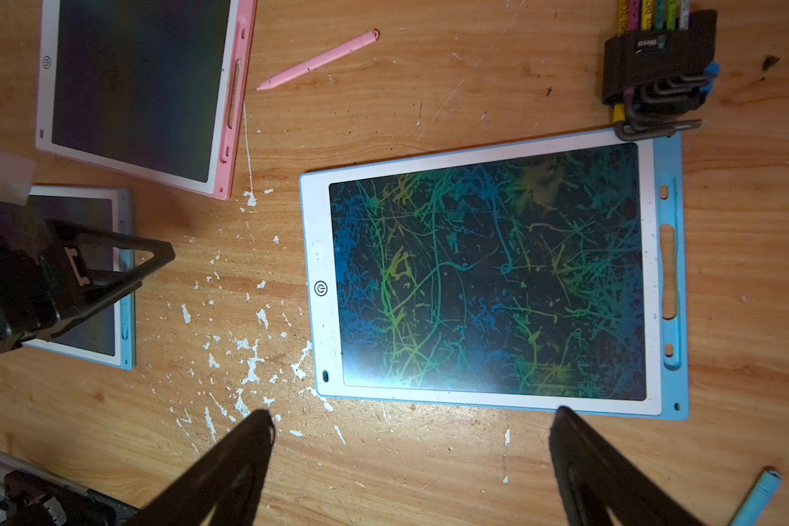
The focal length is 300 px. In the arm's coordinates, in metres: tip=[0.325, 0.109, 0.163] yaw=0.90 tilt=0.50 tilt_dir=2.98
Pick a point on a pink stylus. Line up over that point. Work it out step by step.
Pink stylus: pixel (319, 59)
Where the gripper would land: (461, 321)
Offset right in the picture ≈ -0.125 m
Offset up in the picture ≈ 0.206 m
Picture right, in the arm's axes = (cos(yaw), sin(yaw)) = (cos(0.90), sin(0.90)) = (0.622, 0.783)
Picture up, in the arm's axes = (-sin(yaw), cos(yaw)) = (-0.783, 0.622)
Move = offset right · picture right + offset up · picture up = -0.125 · (0.622, 0.783) + 0.206 · (-0.783, 0.622) = (-0.239, 0.030) m
New position = tip + move = (0.325, 0.109) + (-0.239, 0.030) = (0.086, 0.139) m
Length of the move = √((-0.239)² + 0.030²) = 0.241 m
Lined up already (within 0.02 m)? 0.241 ≥ 0.02, so no
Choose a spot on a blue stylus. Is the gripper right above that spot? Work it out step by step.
Blue stylus: pixel (756, 500)
Where the gripper would land: (461, 321)
Offset right in the picture ≈ 0.192 m
Offset up in the picture ≈ -0.098 m
Picture right, in the arm's axes = (cos(yaw), sin(yaw)) = (cos(0.90), sin(0.90)) = (0.622, 0.783)
Picture up, in the arm's axes = (-sin(yaw), cos(yaw)) = (-0.783, 0.622)
Move = offset right · picture right + offset up · picture up = 0.192 · (0.622, 0.783) + (-0.098) · (-0.783, 0.622) = (0.196, 0.089) m
New position = tip + move = (0.325, 0.109) + (0.196, 0.089) = (0.521, 0.198) m
Length of the move = √(0.196² + 0.089²) = 0.215 m
Lined up (within 0.02 m)? 0.215 ≥ 0.02, so no
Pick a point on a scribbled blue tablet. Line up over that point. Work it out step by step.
Scribbled blue tablet: pixel (488, 273)
Where the gripper would land: (461, 321)
Offset right in the picture ≈ 0.019 m
Offset up in the picture ≈ 0.036 m
Picture right, in the arm's axes = (cos(yaw), sin(yaw)) = (cos(0.90), sin(0.90)) = (0.622, 0.783)
Picture up, in the arm's axes = (-sin(yaw), cos(yaw)) = (-0.783, 0.622)
Move = offset right · picture right + offset up · picture up = 0.019 · (0.622, 0.783) + 0.036 · (-0.783, 0.622) = (-0.016, 0.037) m
New position = tip + move = (0.325, 0.109) + (-0.016, 0.037) = (0.309, 0.146) m
Length of the move = √((-0.016)² + 0.037²) = 0.040 m
Lined up already (within 0.02 m)? 0.040 ≥ 0.02, so no
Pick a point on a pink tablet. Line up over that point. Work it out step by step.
Pink tablet: pixel (136, 86)
Where the gripper would land: (461, 321)
Offset right in the picture ≈ -0.344 m
Offset up in the picture ≈ 0.212 m
Picture right, in the arm's axes = (cos(yaw), sin(yaw)) = (cos(0.90), sin(0.90)) = (0.622, 0.783)
Picture up, in the arm's axes = (-sin(yaw), cos(yaw)) = (-0.783, 0.622)
Move = offset right · picture right + offset up · picture up = -0.344 · (0.622, 0.783) + 0.212 · (-0.783, 0.622) = (-0.380, -0.137) m
New position = tip + move = (0.325, 0.109) + (-0.380, -0.137) = (-0.055, -0.028) m
Length of the move = √((-0.380)² + (-0.137)²) = 0.404 m
Lined up already (within 0.02 m)? 0.404 ≥ 0.02, so no
